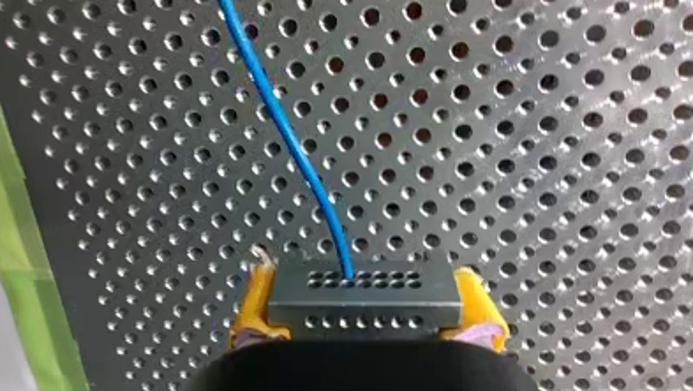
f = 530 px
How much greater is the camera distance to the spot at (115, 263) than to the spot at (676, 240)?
6.1 centimeters
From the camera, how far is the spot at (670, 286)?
28.0 centimeters
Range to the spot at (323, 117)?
27.5 centimeters
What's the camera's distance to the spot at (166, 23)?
27.0 centimeters
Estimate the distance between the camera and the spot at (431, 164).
27.5 centimeters
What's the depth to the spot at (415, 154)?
27.5 centimeters
